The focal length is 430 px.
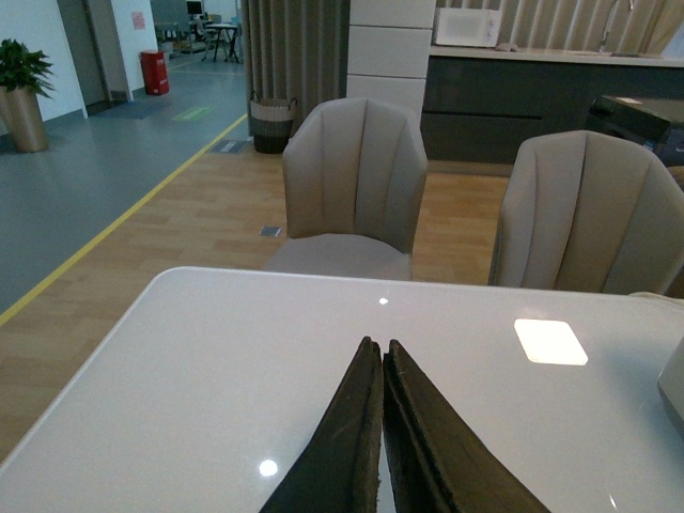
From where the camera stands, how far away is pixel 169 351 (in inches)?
23.99

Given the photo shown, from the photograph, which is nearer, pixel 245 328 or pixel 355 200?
pixel 245 328

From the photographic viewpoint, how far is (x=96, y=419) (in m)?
0.505

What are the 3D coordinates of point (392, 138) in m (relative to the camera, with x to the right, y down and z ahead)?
(0.141, -0.342, 1.175)

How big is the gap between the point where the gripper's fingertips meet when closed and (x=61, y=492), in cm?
49.1

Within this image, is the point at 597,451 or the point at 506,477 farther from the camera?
the point at 597,451

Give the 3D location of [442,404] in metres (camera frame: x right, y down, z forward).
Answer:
(0.019, 0.026, 0.078)

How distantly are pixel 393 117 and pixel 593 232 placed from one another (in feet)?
2.010

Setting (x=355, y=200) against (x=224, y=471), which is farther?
(x=355, y=200)

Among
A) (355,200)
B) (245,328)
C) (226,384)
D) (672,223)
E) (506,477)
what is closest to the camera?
(506,477)

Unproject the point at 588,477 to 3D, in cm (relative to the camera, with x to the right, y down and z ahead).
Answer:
(26.6, 23.2, 45.6)

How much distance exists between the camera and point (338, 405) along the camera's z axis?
0.076 metres

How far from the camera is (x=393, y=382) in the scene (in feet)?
0.275

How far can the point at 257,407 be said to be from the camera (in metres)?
0.525

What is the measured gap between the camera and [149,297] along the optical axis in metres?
0.723

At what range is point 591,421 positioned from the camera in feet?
1.695

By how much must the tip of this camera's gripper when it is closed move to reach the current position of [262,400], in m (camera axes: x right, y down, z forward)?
(-0.109, 0.152, 0.433)

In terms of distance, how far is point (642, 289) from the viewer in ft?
3.707

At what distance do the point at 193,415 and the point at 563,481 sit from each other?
1.388 feet

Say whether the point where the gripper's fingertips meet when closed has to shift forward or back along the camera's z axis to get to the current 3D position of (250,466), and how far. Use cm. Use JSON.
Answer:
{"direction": "forward", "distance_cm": 35.2}

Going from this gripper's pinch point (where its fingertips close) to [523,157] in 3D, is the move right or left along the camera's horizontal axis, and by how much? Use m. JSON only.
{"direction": "right", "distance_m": 0.435}

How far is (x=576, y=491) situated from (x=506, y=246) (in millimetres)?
721

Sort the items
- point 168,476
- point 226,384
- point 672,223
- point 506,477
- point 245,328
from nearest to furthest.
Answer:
point 506,477, point 168,476, point 226,384, point 245,328, point 672,223

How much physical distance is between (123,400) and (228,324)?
18.2cm

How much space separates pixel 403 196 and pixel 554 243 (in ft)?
1.370

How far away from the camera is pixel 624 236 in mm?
1112

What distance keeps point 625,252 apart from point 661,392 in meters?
0.693
